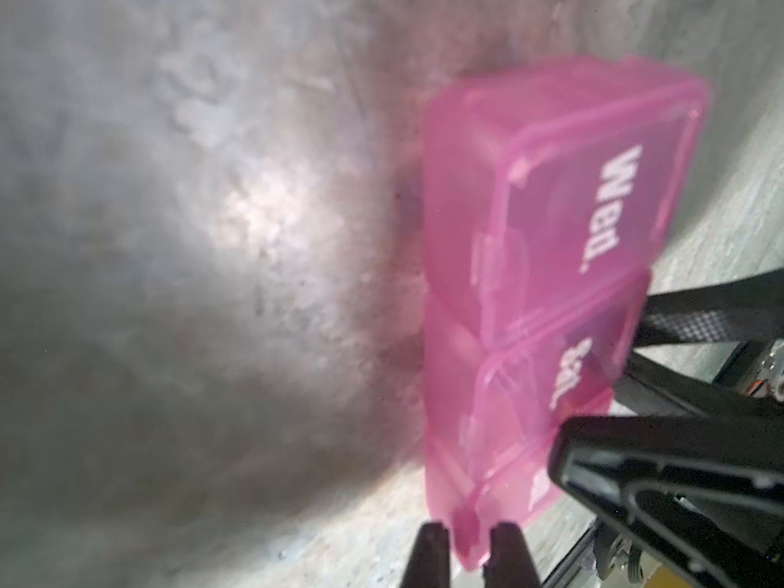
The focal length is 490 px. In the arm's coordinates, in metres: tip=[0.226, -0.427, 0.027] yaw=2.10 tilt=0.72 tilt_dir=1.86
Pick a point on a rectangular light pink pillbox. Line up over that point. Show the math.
Rectangular light pink pillbox: at (560, 242)
Spot straight below the gripper: (431, 498)
Gap right in the picture ≈ 0.016 m
Gap up in the picture ≈ 0.059 m
Picture right, in the arm's axes = (cos(yaw), sin(yaw)) = (cos(2.10), sin(2.10)) = (-0.505, 0.863)
Picture up, in the arm's axes = (-sin(yaw), cos(yaw)) = (-0.863, -0.505)
Move = gap right × picture right + gap up × picture up = 0.016 × (-0.505, 0.863) + 0.059 × (-0.863, -0.505) = (-0.059, -0.016) m
New position = tip + move = (0.226, -0.427) + (-0.059, -0.016) = (0.167, -0.443) m
Distance to move = √((-0.059)² + (-0.016)²) = 0.061 m
Already lined up (within 0.02 m)? 0.061 ≥ 0.02, so no
